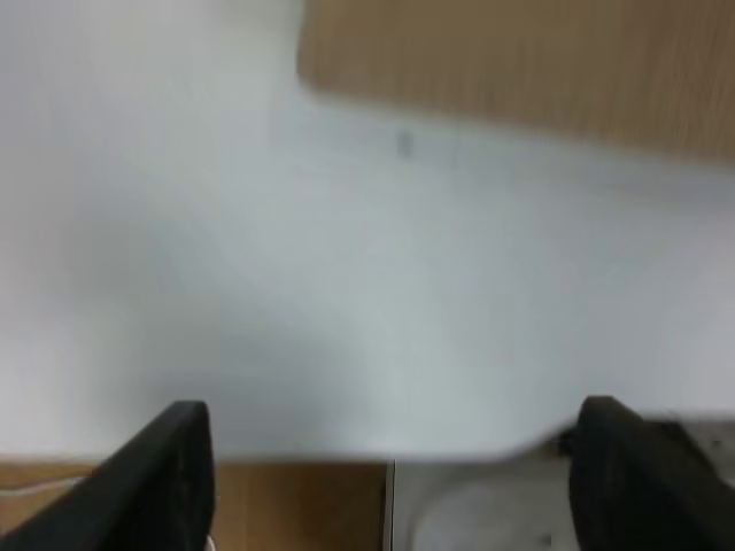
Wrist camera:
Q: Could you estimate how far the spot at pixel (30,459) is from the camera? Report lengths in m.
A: 0.368 m
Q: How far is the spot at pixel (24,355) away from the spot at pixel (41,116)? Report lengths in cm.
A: 11.4 cm
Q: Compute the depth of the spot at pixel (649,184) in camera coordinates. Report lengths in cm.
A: 32.5 cm
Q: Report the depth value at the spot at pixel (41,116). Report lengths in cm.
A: 31.8 cm
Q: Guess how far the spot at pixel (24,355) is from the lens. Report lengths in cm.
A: 34.0 cm
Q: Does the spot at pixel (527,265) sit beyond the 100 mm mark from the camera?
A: yes
